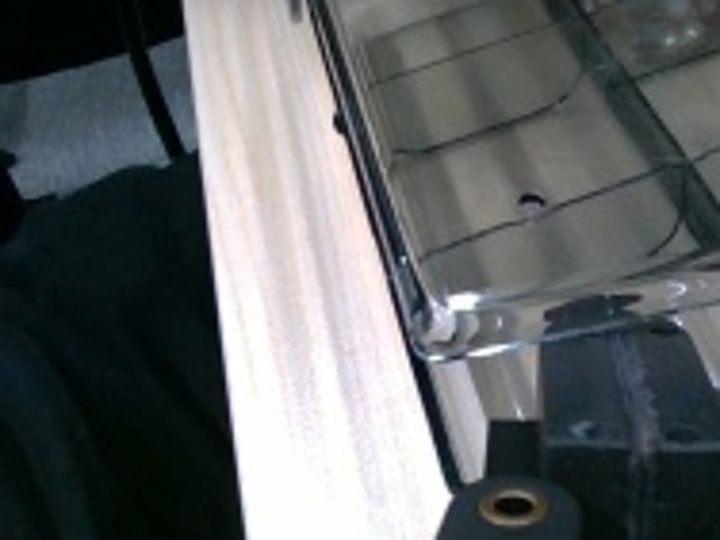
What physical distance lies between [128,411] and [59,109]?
1314mm

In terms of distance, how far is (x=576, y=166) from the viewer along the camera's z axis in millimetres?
203

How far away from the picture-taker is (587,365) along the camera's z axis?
3.36 inches

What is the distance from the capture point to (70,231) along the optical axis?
33.0 cm

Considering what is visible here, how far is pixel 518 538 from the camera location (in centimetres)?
6.5

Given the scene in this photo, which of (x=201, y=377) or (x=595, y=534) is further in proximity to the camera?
(x=201, y=377)

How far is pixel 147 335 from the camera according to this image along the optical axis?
30.0 centimetres

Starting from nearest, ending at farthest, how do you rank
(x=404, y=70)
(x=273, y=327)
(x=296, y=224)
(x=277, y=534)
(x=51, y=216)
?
1. (x=277, y=534)
2. (x=273, y=327)
3. (x=296, y=224)
4. (x=404, y=70)
5. (x=51, y=216)

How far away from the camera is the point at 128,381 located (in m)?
0.29

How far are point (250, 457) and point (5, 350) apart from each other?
0.451 feet

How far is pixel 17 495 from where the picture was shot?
24.9cm

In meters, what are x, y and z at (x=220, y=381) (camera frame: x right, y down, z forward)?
(-0.045, 0.037, 0.291)

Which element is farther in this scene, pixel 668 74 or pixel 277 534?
pixel 668 74

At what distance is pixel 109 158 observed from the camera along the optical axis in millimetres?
1361

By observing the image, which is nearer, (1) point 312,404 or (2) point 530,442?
(2) point 530,442

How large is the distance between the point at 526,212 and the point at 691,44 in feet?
0.23

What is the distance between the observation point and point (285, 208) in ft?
0.75

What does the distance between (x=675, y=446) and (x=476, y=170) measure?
147 millimetres

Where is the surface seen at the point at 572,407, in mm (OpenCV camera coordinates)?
(21, 13, 79)

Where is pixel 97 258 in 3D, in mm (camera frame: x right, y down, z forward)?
(-90, -4, 319)

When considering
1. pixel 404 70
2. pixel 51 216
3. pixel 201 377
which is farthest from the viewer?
pixel 51 216

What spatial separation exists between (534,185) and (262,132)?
0.09m

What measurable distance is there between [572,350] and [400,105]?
15.7 cm
